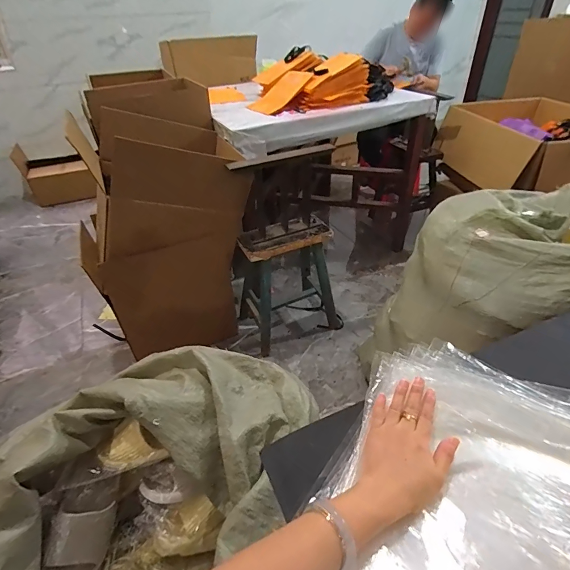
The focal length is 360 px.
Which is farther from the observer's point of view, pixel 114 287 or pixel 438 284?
pixel 114 287

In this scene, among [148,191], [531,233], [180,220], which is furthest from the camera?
[180,220]

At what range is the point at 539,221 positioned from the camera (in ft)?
3.128

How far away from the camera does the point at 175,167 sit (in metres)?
1.145

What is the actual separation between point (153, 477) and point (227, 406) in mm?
203

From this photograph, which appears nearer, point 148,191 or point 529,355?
point 529,355

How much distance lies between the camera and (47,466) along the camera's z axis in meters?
0.632

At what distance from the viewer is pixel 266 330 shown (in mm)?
1555

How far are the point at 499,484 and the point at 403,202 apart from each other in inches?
73.34

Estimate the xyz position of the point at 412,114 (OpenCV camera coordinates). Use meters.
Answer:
(0.627, -0.836, 1.751)

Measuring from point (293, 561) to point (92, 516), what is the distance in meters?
0.585

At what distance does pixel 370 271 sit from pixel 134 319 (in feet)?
4.330

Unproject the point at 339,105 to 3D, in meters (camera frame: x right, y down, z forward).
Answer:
(0.246, -0.812, 1.614)

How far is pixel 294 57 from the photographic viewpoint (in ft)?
6.419

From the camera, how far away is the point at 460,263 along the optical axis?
0.968 m

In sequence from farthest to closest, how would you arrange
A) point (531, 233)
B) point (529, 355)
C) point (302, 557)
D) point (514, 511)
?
point (531, 233)
point (529, 355)
point (514, 511)
point (302, 557)

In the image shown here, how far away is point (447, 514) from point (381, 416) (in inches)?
4.59

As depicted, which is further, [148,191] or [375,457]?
[148,191]

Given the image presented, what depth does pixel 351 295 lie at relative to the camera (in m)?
1.944

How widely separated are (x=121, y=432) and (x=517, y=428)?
0.687 metres

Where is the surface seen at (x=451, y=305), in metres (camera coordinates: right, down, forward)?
(0.454, 0.055, 0.973)

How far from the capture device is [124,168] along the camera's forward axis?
107.1 cm

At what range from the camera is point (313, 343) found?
5.322ft
